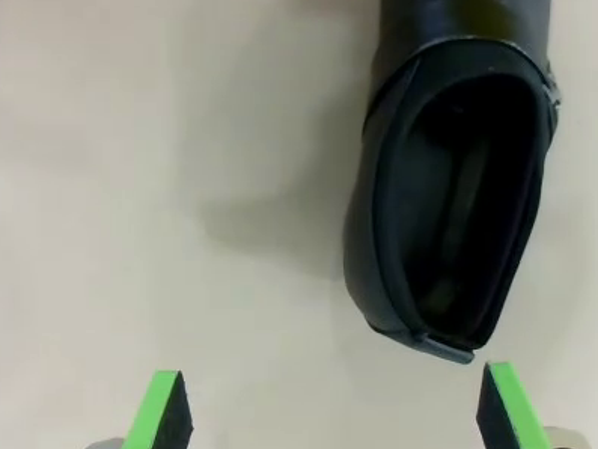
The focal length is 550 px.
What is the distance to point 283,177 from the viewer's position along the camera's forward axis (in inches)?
10.90

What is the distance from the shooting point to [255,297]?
29.5 cm

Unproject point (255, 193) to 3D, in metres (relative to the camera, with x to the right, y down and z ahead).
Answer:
(-0.022, -0.016, 0.279)

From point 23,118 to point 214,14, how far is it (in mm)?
115

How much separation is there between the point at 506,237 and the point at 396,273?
1.91 inches

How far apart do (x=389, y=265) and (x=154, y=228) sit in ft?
0.450

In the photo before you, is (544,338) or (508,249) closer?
(508,249)

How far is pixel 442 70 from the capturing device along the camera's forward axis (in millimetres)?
175

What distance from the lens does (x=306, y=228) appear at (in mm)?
285

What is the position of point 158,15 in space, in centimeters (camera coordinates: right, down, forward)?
(-7.0, -10.2, 25.1)

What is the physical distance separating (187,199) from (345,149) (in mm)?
85

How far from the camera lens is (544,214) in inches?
11.38

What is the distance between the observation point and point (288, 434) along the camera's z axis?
32.3 centimetres

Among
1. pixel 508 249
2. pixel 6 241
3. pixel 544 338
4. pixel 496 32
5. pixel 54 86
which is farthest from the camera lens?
pixel 544 338

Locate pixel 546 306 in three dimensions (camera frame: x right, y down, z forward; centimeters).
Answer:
(15.0, 5.0, 30.6)

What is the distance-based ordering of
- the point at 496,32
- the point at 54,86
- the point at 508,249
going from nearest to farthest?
1. the point at 496,32
2. the point at 508,249
3. the point at 54,86

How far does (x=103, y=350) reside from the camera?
0.301m

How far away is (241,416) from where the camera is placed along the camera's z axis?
1.042 ft

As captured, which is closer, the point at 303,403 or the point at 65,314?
the point at 65,314

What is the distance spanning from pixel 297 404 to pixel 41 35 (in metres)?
0.253

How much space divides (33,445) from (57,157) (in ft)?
0.652

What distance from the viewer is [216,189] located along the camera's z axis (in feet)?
0.909

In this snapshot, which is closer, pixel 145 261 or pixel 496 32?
pixel 496 32
